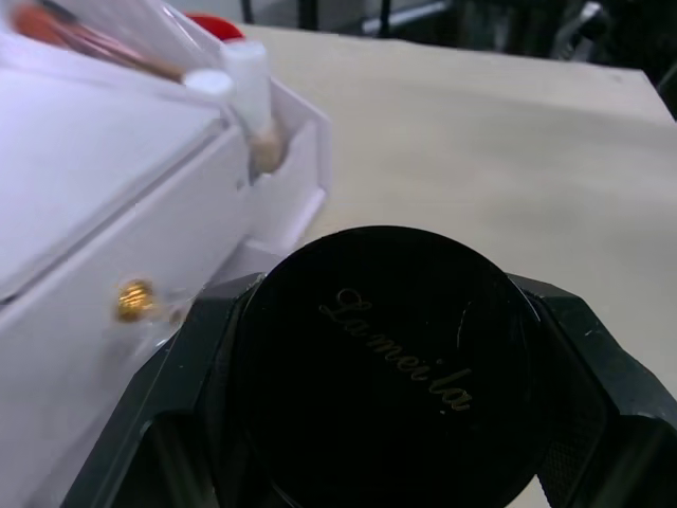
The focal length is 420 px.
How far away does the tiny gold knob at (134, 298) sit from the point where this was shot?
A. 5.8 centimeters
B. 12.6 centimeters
B. 12.6 centimeters
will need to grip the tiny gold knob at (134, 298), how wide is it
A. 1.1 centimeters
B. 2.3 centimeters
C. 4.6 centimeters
A. 1.1 centimeters
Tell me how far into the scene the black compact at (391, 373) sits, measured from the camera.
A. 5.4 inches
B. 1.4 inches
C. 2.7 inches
C. 2.7 inches
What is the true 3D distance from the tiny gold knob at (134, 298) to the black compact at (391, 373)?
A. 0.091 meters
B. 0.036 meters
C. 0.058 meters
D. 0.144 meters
A. 0.091 meters
